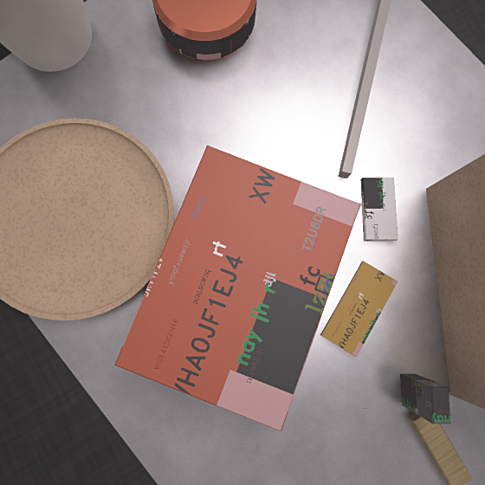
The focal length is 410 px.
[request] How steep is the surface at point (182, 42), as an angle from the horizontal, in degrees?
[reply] Approximately 90 degrees
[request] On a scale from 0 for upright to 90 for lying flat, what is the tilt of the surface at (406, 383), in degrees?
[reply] Approximately 0 degrees
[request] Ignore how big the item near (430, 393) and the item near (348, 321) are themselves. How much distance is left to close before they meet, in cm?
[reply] Approximately 3.6 cm
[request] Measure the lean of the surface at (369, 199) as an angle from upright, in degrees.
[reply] Approximately 89 degrees
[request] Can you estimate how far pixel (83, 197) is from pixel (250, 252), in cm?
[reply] Approximately 15.4 cm
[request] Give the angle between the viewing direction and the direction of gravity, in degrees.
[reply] Approximately 9 degrees
